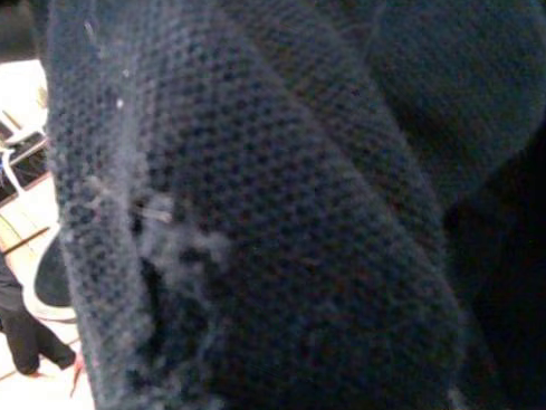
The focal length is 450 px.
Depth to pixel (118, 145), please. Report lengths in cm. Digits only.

7.0

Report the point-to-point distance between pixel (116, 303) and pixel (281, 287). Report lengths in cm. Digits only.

2.7

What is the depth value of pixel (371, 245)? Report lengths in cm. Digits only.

7.0

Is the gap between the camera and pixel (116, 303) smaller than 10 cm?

Yes.

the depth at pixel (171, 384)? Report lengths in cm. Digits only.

7.2

